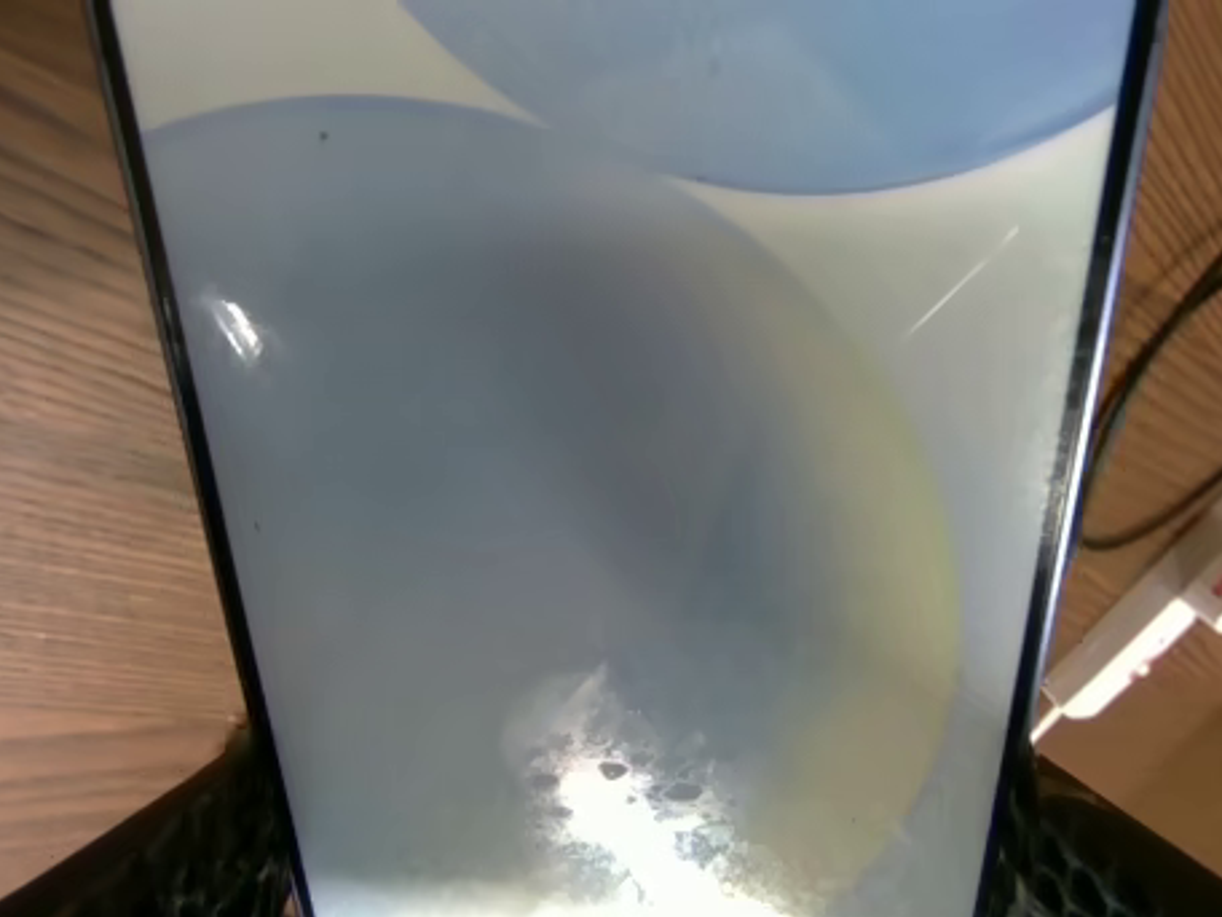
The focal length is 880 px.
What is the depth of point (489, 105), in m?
0.062
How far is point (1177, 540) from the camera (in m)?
0.516
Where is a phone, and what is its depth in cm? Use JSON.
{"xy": [631, 483], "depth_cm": 7.4}
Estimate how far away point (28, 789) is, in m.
0.252
